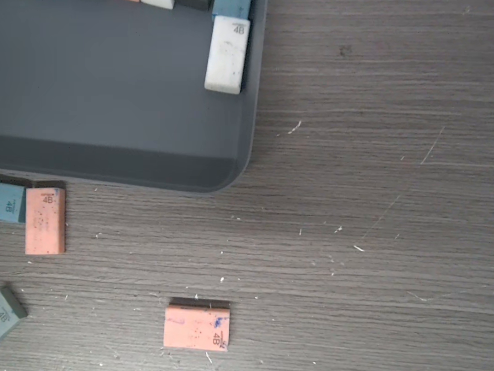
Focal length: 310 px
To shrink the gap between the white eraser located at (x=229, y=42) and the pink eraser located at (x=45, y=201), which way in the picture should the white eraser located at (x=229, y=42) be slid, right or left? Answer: left
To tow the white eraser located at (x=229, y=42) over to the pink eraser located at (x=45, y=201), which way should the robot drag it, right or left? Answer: left
